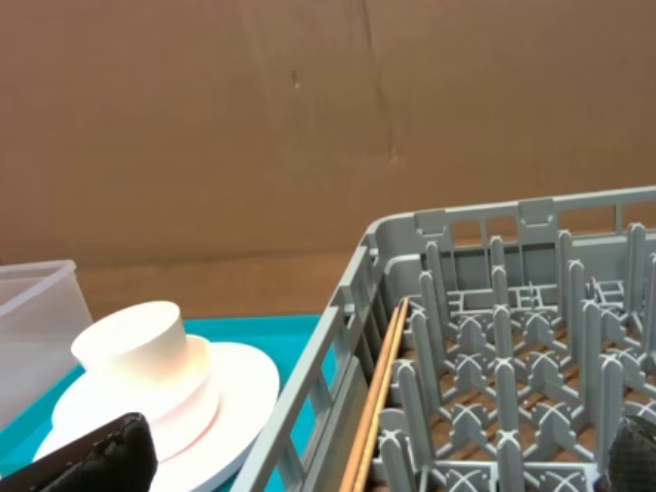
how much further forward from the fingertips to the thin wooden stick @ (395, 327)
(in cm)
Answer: 29.6 cm
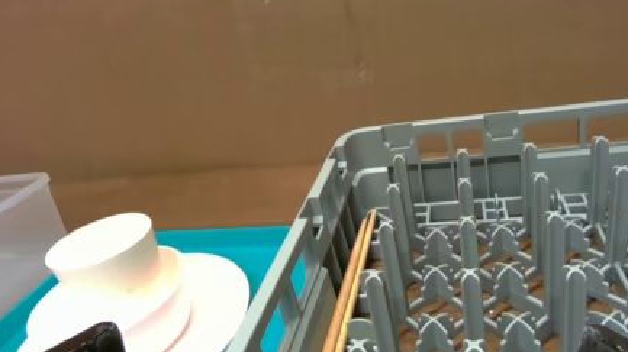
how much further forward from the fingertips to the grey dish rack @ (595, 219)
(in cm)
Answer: 27.2 cm
